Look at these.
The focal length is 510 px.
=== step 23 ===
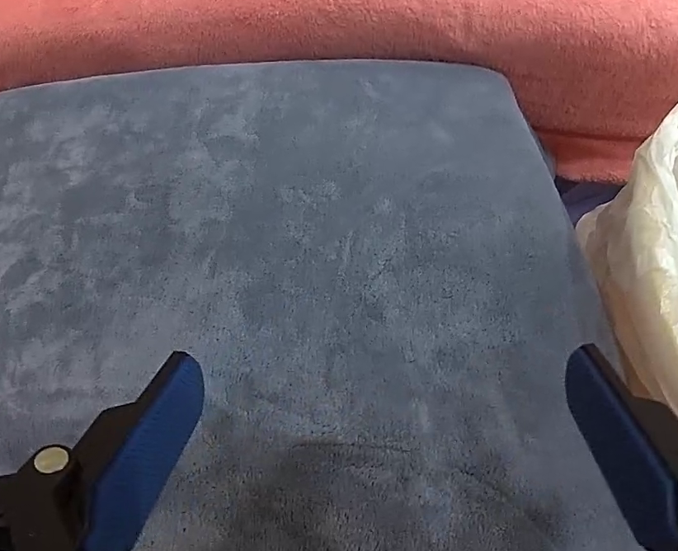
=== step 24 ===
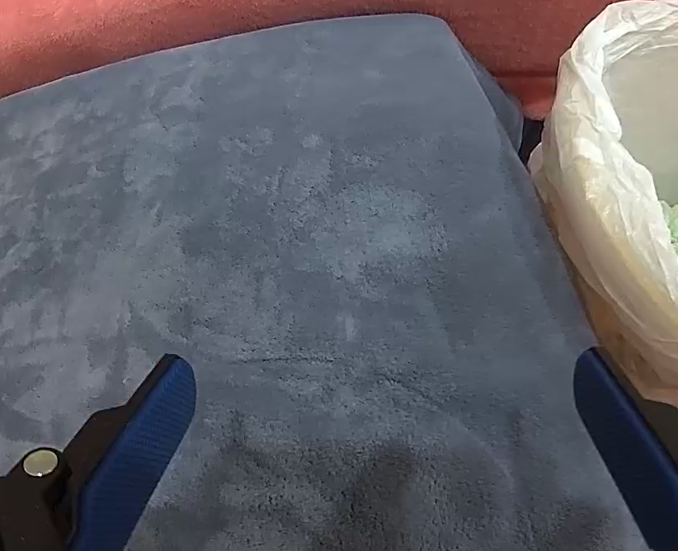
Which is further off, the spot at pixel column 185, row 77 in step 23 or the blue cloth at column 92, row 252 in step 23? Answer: The spot at pixel column 185, row 77 in step 23
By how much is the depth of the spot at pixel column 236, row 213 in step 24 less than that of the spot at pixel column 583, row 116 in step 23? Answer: 13.3 centimeters
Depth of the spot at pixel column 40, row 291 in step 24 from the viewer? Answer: Around 22.9 centimeters
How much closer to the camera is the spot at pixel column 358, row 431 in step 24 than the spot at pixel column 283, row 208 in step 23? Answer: 6.5 centimeters
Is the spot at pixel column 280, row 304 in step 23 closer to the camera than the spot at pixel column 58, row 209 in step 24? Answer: Yes
